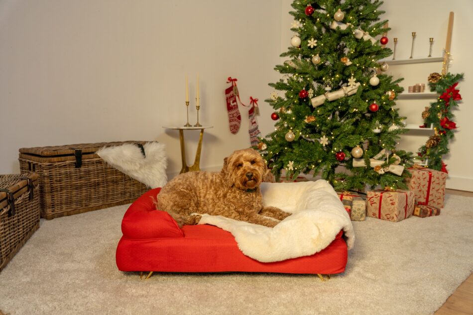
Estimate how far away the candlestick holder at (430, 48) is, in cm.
418.8
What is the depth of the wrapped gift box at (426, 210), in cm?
313.7
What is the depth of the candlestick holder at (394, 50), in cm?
447.3
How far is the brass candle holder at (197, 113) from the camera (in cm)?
408.2
